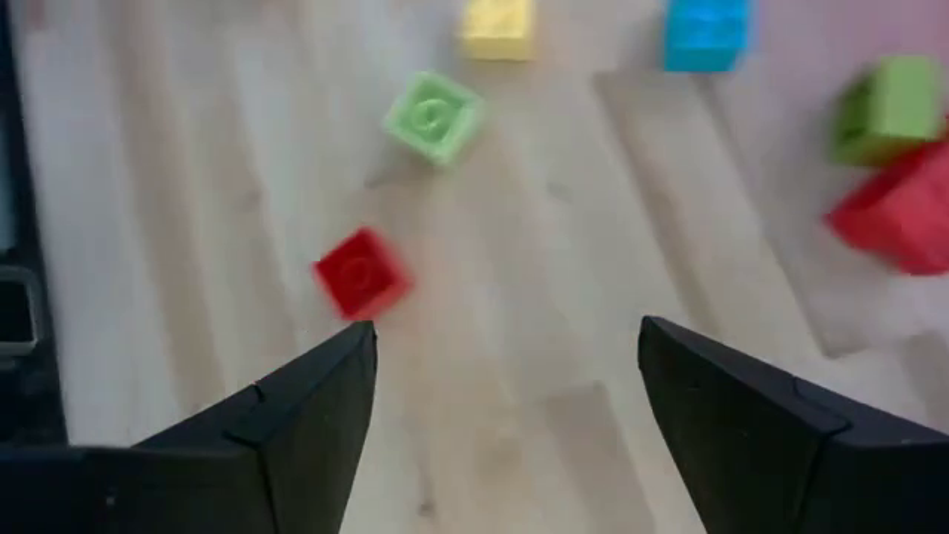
Provide the 3D position vector of the green die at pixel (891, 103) in the camera's frame, axes x right, y down, z forward, in m.
Answer:
0.153, -0.058, 0.175
